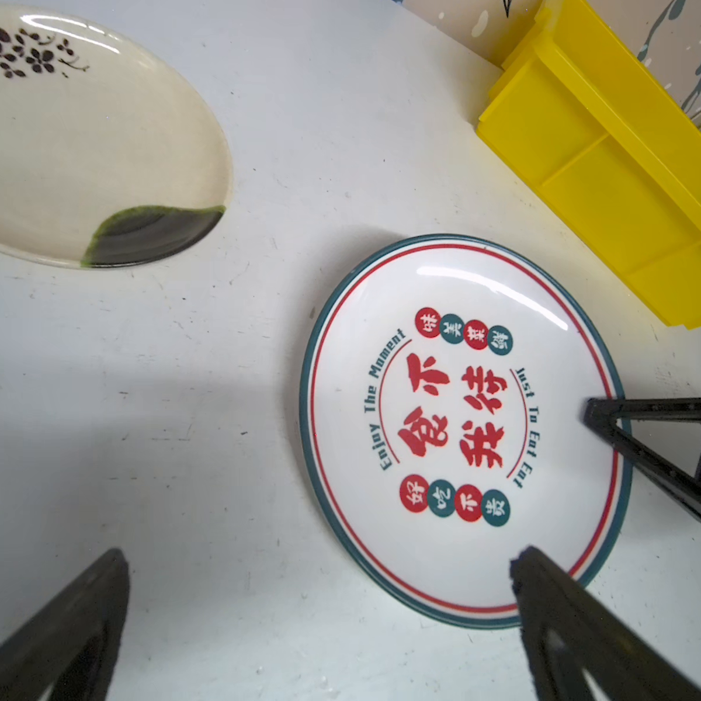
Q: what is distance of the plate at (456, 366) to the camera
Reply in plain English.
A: Close to 24.3 centimeters.
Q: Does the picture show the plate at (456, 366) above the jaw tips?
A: Yep.
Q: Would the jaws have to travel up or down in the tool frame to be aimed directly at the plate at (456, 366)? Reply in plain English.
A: It's down.
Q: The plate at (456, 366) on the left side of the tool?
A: Nope.
